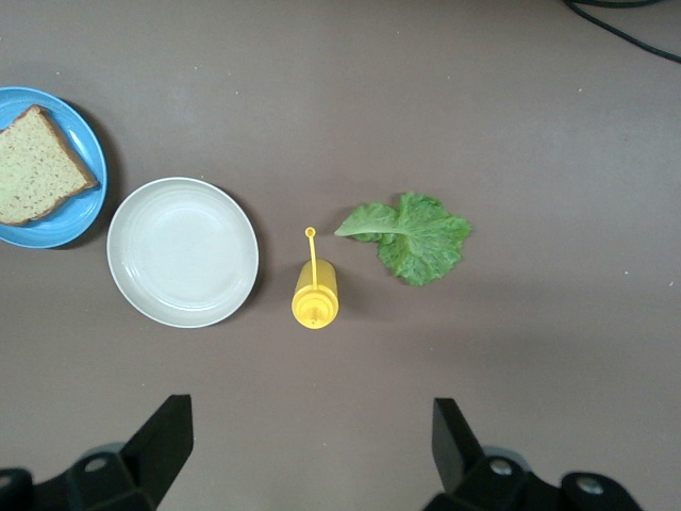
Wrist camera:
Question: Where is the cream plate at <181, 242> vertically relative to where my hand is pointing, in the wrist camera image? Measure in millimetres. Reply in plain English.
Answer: That's 35 mm up, gripper frame.

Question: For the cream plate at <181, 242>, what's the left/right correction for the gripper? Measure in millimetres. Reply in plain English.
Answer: Estimate: 201 mm to the left.

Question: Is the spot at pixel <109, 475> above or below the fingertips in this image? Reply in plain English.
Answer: The spot at pixel <109, 475> appears below the fingertips in the image.

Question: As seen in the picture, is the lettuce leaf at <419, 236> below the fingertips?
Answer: No.

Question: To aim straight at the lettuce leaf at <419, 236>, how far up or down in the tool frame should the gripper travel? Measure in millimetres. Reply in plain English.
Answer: Looks like 43 mm up.

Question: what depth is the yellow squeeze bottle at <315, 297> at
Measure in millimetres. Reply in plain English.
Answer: I'd say 412 mm.

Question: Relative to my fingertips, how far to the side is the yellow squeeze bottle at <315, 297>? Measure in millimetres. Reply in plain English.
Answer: For the yellow squeeze bottle at <315, 297>: 15 mm to the left.

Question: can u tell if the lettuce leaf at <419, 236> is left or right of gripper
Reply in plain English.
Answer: Easy: right.

